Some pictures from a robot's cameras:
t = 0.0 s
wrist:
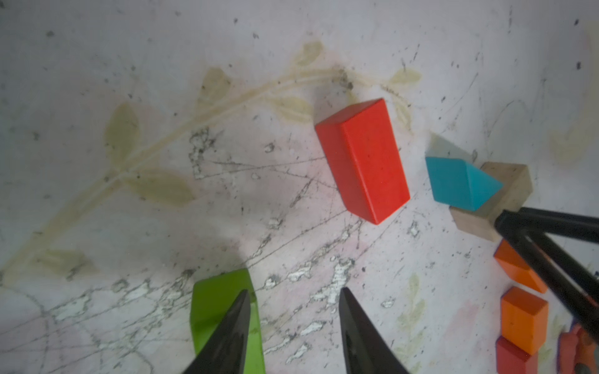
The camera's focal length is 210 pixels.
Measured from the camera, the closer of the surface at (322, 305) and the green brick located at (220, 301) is the green brick located at (220, 301).
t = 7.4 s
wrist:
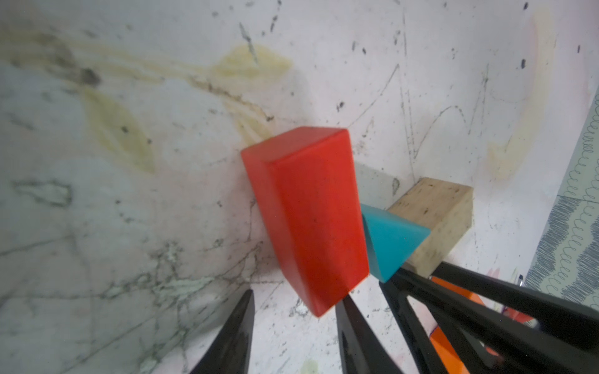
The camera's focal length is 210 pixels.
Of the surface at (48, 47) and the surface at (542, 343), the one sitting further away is the surface at (542, 343).
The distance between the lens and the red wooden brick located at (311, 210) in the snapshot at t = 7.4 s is 6.5 cm.
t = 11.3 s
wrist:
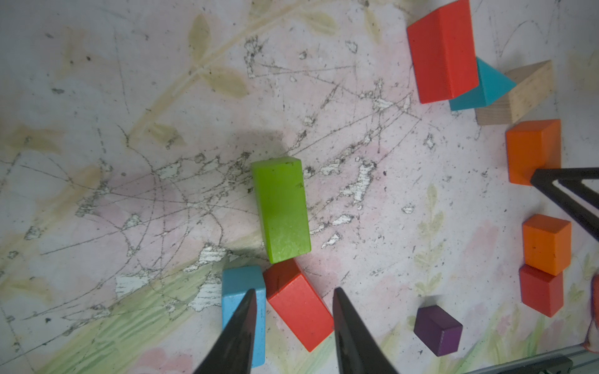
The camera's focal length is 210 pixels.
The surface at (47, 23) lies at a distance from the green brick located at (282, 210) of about 15.4 cm.
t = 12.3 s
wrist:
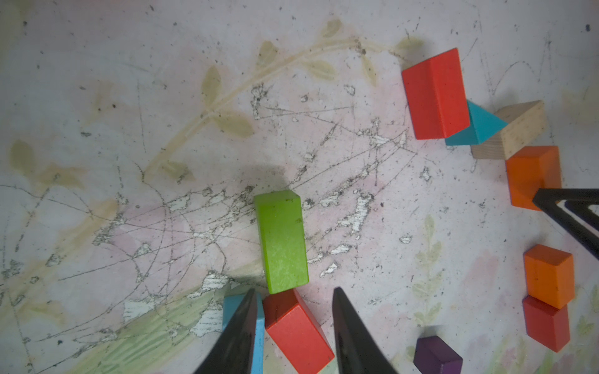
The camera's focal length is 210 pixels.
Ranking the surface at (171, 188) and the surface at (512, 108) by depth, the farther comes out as the surface at (512, 108).
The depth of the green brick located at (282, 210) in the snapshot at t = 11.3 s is 13.4 cm.
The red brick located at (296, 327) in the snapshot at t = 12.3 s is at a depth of 15.4 cm.
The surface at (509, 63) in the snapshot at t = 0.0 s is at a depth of 18.9 cm.
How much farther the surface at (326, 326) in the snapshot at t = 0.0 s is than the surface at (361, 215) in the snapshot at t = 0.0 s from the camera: 2.9 cm.
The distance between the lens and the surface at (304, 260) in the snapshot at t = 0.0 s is 14.1 cm.
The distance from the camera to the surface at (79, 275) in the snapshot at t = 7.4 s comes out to 6.4 cm.
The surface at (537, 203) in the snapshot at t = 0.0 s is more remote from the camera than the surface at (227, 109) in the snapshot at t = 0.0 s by 14.6 cm.
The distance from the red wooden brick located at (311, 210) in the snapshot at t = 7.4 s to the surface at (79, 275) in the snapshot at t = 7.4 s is 7.3 cm.
